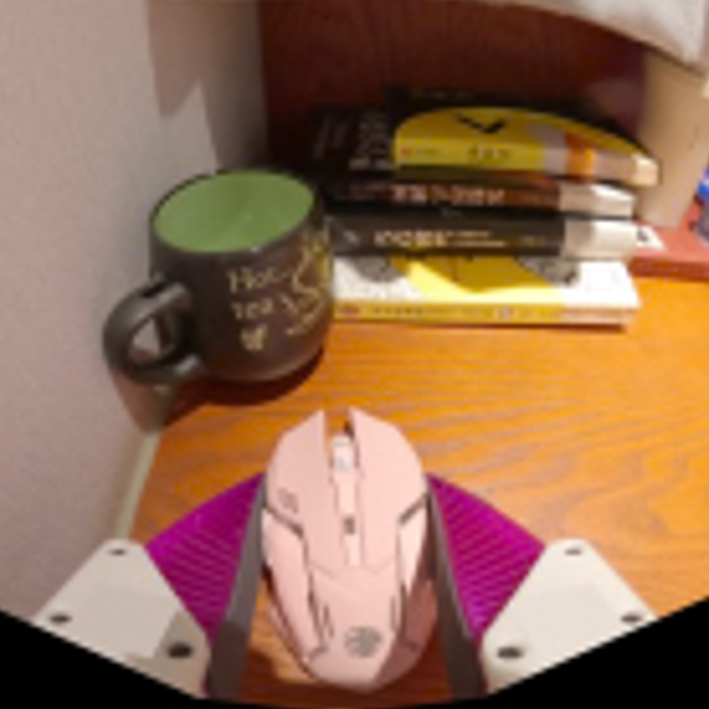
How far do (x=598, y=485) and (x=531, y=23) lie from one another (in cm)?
38.0

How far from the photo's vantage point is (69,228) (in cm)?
13.9

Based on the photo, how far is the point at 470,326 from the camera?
0.913 feet

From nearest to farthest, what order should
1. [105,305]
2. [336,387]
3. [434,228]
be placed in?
[105,305] < [336,387] < [434,228]

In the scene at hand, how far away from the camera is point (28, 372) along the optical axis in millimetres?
123

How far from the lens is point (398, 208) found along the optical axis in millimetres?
270

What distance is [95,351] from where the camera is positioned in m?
0.167

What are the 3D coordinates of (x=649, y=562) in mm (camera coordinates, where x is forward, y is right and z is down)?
(170, 149, 110)

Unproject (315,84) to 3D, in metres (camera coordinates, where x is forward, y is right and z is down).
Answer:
(0.363, -0.035, -0.249)

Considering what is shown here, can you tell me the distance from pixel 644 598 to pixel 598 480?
0.075 metres

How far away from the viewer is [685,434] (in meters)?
0.218

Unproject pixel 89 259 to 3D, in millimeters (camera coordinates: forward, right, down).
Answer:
(156, -107, -36)

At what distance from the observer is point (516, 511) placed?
19.8 cm

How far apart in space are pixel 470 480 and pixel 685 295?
26.4 centimetres

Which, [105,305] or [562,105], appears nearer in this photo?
[105,305]

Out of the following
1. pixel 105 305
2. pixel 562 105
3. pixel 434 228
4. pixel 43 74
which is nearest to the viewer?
pixel 43 74

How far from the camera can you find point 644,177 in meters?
0.260

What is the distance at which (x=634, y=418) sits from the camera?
9.00 inches

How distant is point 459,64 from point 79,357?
38.4 cm

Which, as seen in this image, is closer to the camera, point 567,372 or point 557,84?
point 567,372

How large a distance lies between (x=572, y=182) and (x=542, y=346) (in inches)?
4.52

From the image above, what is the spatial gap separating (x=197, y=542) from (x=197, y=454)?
0.116 metres

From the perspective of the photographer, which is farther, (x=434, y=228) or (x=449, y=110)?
(x=449, y=110)
